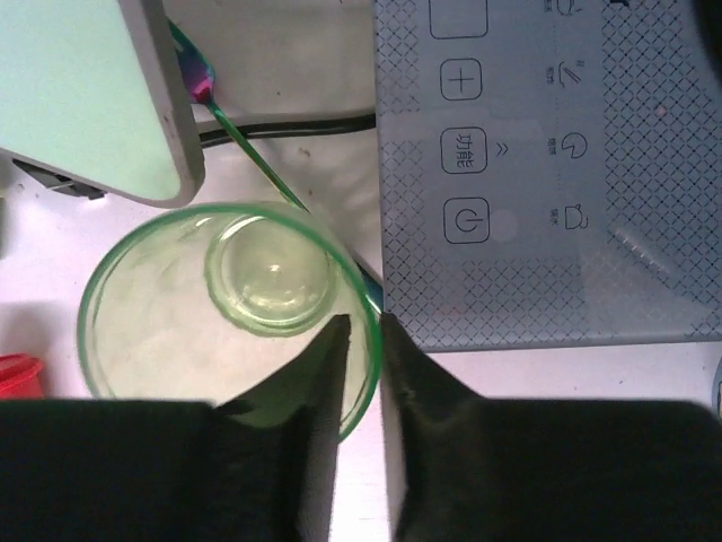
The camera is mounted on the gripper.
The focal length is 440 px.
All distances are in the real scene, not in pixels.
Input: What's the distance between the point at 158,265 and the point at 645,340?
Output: The distance is about 17.8 centimetres.
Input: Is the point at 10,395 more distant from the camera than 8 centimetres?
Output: yes
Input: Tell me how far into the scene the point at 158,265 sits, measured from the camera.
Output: It's roughly 14.4 centimetres from the lens.
